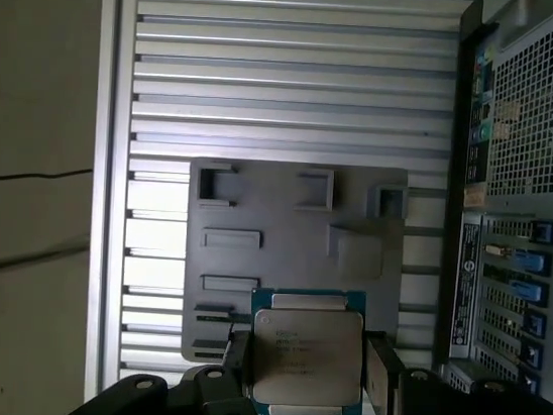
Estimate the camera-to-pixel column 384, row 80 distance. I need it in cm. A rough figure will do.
40
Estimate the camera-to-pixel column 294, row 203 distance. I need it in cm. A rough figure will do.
40
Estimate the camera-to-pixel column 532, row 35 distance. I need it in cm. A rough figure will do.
30
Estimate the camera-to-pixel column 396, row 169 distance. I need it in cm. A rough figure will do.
40
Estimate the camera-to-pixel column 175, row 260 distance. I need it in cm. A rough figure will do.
41
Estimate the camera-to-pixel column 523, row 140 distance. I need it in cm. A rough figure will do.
30
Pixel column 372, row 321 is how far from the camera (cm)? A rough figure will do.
40
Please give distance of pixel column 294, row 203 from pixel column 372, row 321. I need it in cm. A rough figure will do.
14
